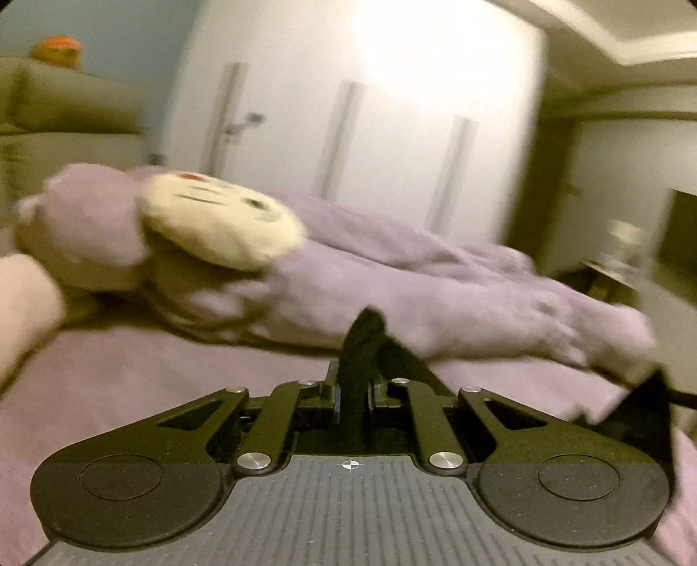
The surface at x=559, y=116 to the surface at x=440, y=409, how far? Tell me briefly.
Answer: The distance separating the surface at x=559, y=116 and the surface at x=440, y=409 is roughly 4.04m.
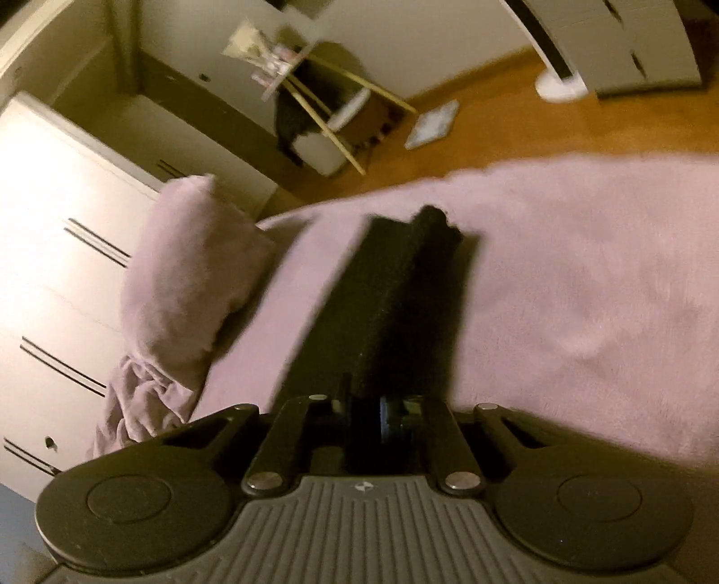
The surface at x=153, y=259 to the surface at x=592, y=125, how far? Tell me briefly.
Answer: The distance separating the surface at x=153, y=259 and the surface at x=592, y=125 is roughly 1.19m.
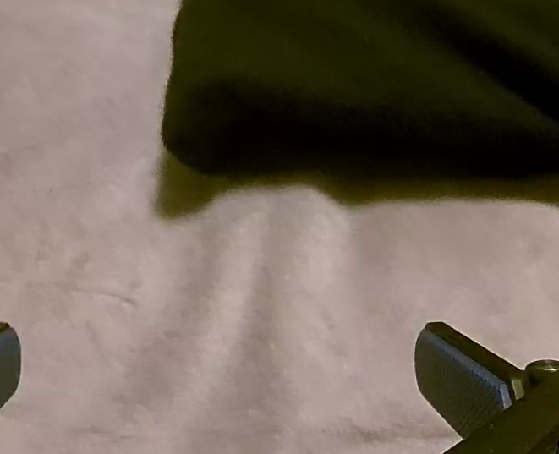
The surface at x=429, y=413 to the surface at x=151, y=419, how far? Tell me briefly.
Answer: The distance separating the surface at x=429, y=413 and the surface at x=151, y=419 is roughly 0.12m.
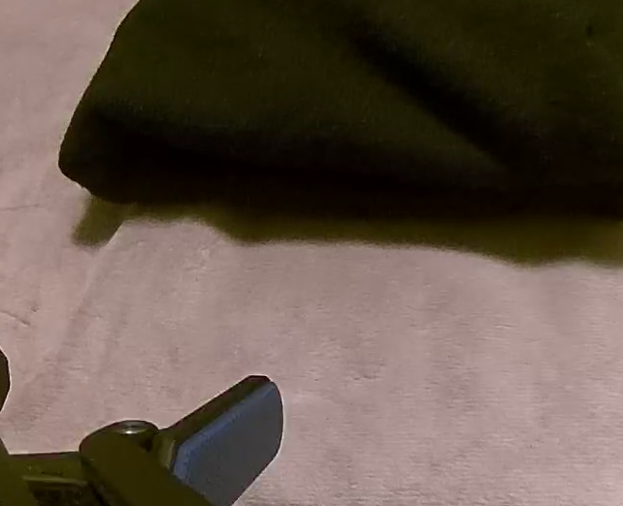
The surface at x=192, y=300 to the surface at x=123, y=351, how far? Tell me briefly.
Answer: The distance separating the surface at x=192, y=300 and the surface at x=123, y=351 is roughly 0.04m.
